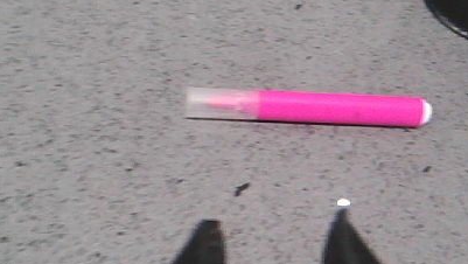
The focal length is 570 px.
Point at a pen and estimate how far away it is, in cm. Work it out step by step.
Pixel: (205, 103)
Endpoints: (187, 102), (431, 112)
Apparent size = √((431 - 187)² + (112 - 102)²) = 244 px
Actual size ≈ 12.9 cm
Depth = focal length · actual size / apparent size = 570 · 12.9 / 244 = 30.1 cm
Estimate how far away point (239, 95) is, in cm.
28.1
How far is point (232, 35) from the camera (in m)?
0.324
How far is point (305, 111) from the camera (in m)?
0.289
